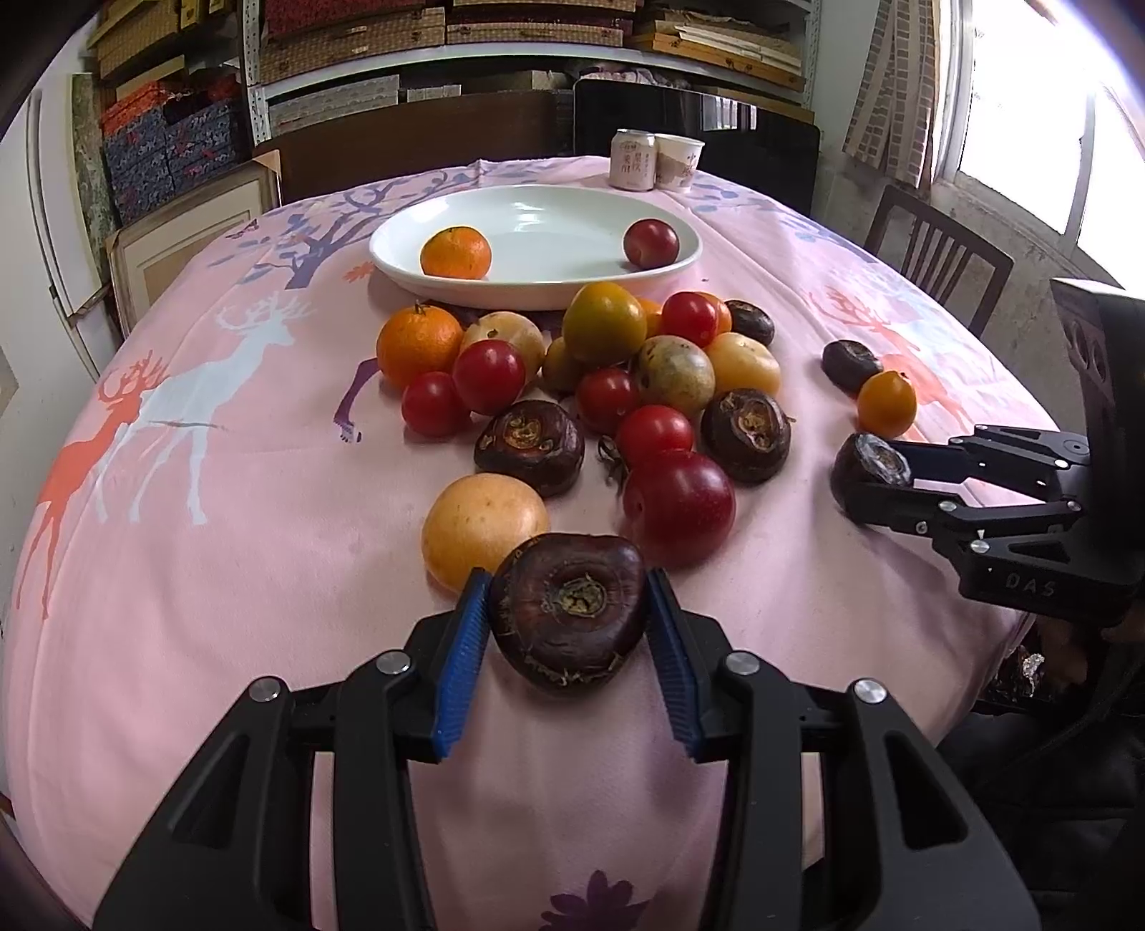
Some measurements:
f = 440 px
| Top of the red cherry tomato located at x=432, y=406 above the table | 2.4 centimeters |
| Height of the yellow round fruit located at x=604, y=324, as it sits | 5.7 centimeters |
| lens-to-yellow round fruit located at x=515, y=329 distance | 19.9 centimeters |
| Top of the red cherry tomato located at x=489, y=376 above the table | 4.3 centimeters |
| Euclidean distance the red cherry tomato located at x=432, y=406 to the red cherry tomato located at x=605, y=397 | 7.3 centimeters |
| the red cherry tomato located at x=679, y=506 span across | 3.7 centimeters |
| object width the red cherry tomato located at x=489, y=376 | 3.0 centimeters |
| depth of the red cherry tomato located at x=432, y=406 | 18.0 centimeters |
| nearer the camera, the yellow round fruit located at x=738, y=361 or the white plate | The yellow round fruit |
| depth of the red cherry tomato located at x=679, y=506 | 13.6 centimeters |
